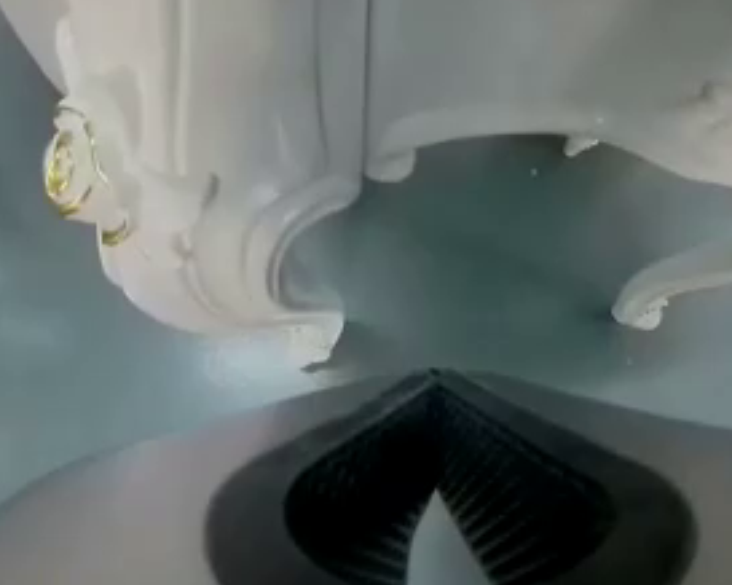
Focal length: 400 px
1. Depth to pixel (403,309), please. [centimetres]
39.2 centimetres
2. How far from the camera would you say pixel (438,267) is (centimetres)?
40.1 centimetres
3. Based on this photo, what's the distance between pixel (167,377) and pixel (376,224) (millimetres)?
249 millimetres
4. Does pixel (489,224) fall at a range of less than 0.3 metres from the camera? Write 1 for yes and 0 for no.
0
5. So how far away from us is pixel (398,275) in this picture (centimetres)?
39.9 centimetres
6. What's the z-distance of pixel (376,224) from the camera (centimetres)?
40.8 centimetres
